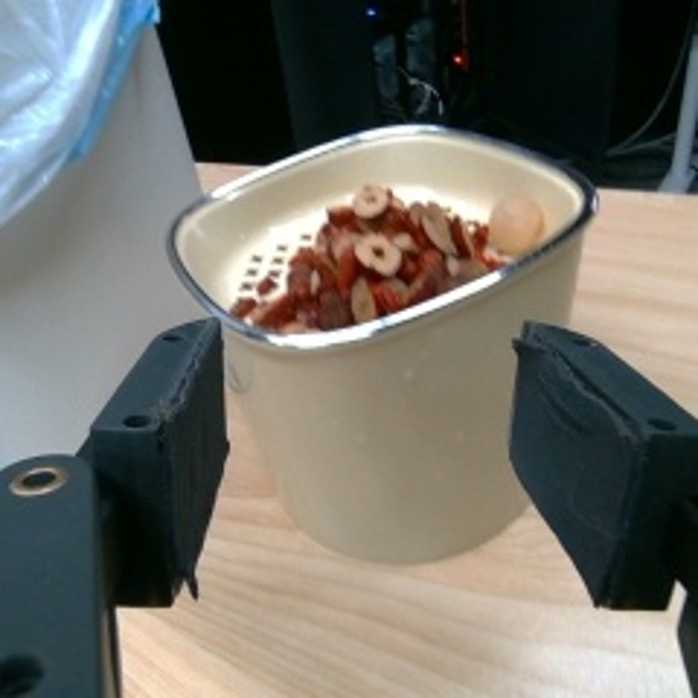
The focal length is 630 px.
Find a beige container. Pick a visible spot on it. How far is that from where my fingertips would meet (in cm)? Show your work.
Where the fingertips would meet: pixel (368, 386), depth ≈ 11.2 cm
Beige container: pixel (376, 399), depth ≈ 19.7 cm
Ahead = object depth - fingertip depth = 19.7 - 11.2 = 8.5 cm
Right of the fingertips ≈ 0.9 cm
Down from the fingertips ≈ 0.9 cm
Distance = sqrt(ahead^2 + right^2 + down^2) = sqrt(8.5^2 + 0.9^2 + 0.9^2) = 8.6 cm
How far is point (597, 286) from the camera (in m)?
0.39
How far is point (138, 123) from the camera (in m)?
0.28
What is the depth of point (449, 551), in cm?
25.8
